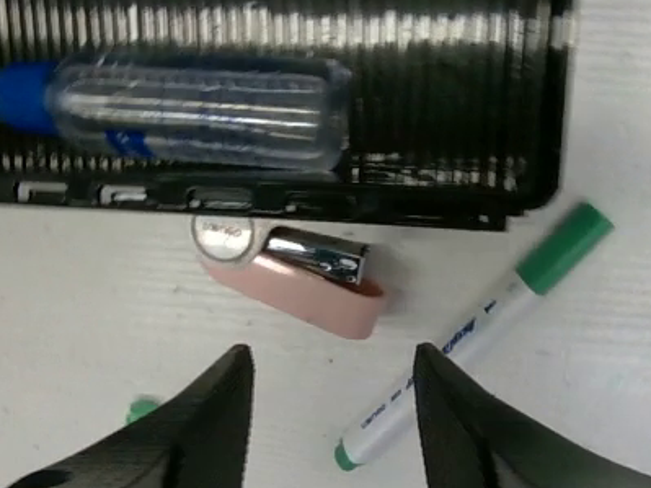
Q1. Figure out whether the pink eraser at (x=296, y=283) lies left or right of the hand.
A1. Left

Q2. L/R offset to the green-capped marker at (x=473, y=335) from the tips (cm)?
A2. Right by 4.5 cm

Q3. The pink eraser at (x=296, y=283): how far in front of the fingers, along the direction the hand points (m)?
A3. ~0.042 m

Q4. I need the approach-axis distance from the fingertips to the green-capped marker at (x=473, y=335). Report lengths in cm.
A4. ~3.5 cm

